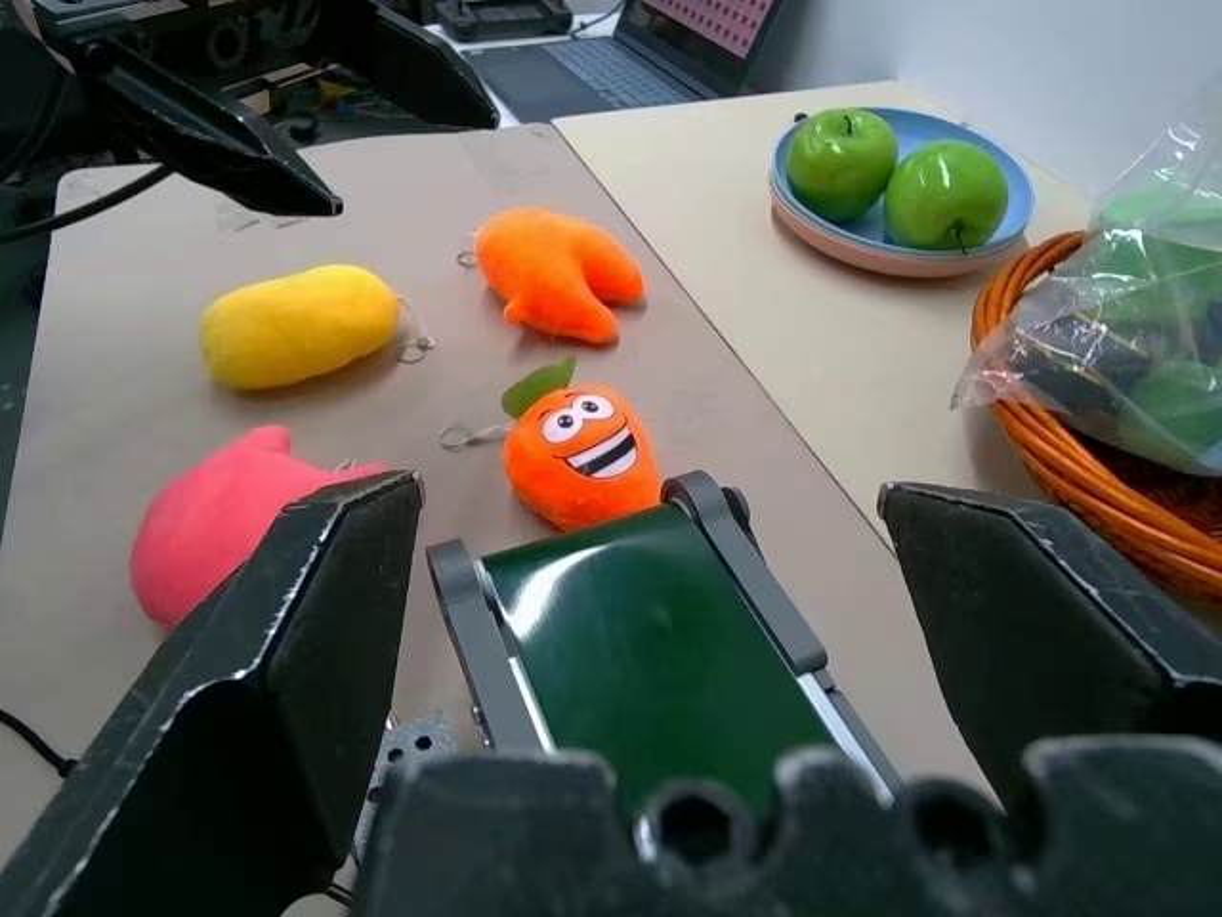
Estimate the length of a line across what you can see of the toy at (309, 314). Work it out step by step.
True size ≈ 6.0 cm
Edge pixels: (300, 272), (324, 376)
Apparent size = √((324 − 300)² + (376 − 272)²) = 107 px
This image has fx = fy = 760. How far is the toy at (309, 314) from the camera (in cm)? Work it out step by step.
Distance from the camera = focal length × true size / apparent size = 760 × 6.0 / 107 = 42.6 cm
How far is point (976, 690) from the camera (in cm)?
8.3
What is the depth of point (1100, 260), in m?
0.351
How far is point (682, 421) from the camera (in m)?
0.416
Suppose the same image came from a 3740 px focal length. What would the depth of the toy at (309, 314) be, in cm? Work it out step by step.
Distance from the camera = focal length × true size / apparent size = 3740 × 6.0 / 107 = 209.7 cm
